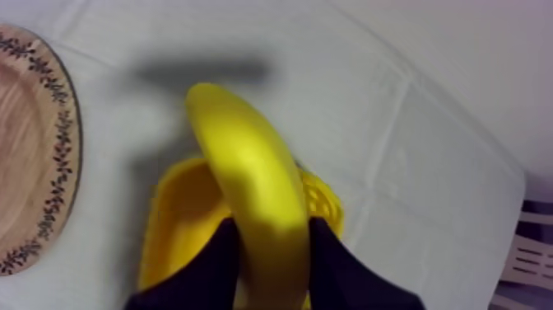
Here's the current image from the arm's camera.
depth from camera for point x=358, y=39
~16.4 in

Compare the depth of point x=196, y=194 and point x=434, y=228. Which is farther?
point x=434, y=228

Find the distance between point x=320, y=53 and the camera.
~15.7 in

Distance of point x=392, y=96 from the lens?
~17.3 in

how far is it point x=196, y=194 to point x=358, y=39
~12.1 in

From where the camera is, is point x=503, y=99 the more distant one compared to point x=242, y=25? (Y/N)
Y

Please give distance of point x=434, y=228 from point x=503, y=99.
~9.5 in

